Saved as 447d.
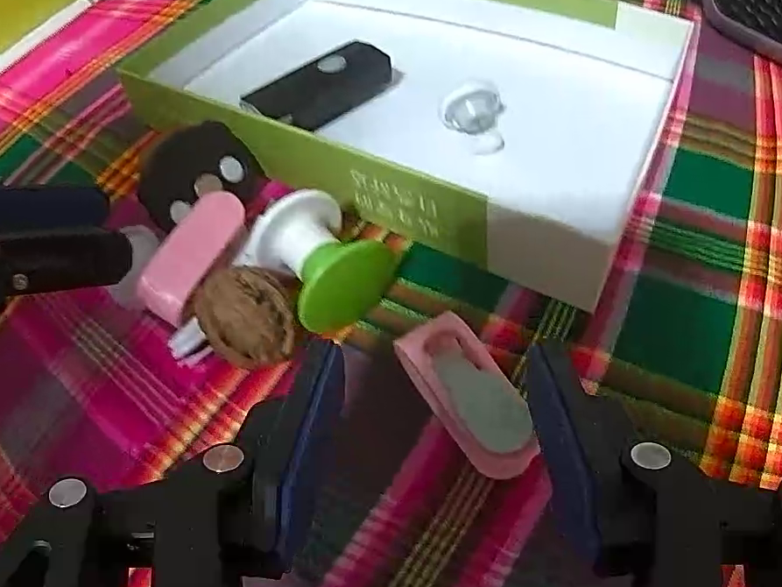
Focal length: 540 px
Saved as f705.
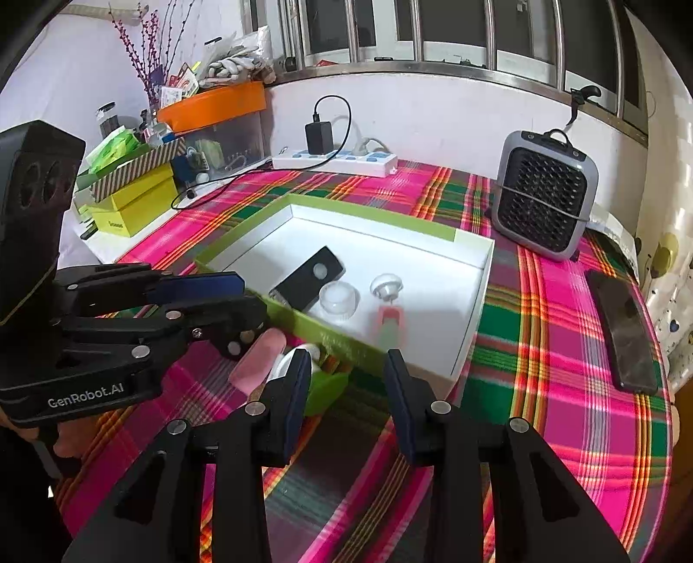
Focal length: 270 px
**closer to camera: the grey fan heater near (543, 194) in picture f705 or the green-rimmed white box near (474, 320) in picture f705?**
The green-rimmed white box

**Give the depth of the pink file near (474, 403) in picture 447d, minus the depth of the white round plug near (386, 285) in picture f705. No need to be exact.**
-8 cm

